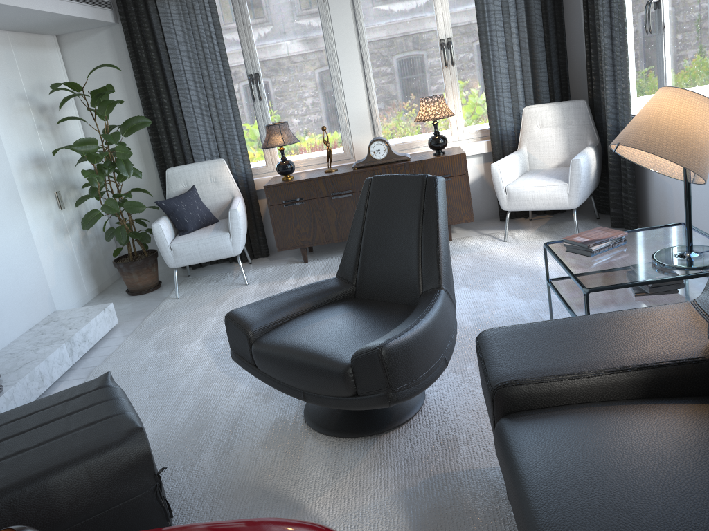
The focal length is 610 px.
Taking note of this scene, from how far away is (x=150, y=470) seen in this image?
1788mm

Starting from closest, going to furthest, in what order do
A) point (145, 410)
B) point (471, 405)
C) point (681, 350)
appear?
point (681, 350) < point (471, 405) < point (145, 410)

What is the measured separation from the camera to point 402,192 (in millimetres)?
2450

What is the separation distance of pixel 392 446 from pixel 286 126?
2.66 meters

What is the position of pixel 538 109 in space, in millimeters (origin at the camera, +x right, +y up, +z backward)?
(1263, 904, -4215)

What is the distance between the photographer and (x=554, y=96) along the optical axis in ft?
14.1

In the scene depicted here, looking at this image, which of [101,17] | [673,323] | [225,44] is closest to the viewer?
[673,323]

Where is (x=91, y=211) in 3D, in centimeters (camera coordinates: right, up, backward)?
(-175, 19, -408)

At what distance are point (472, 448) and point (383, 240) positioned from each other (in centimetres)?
87

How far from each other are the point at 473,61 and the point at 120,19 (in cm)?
259

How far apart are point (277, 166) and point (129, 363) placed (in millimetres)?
1733

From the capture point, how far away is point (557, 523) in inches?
45.7

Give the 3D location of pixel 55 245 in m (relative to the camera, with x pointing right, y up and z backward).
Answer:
(-2.01, -0.03, -4.13)

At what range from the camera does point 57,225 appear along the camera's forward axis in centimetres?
418

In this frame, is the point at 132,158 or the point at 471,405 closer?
the point at 471,405

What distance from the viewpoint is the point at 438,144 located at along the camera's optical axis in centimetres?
417

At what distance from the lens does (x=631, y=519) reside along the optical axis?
44.6 inches

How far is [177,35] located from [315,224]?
166cm

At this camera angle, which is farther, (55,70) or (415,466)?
(55,70)

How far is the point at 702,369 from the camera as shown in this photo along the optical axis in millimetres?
1544

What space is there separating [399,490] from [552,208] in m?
2.47

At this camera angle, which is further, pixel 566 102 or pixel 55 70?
pixel 55 70

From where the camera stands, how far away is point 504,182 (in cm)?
398
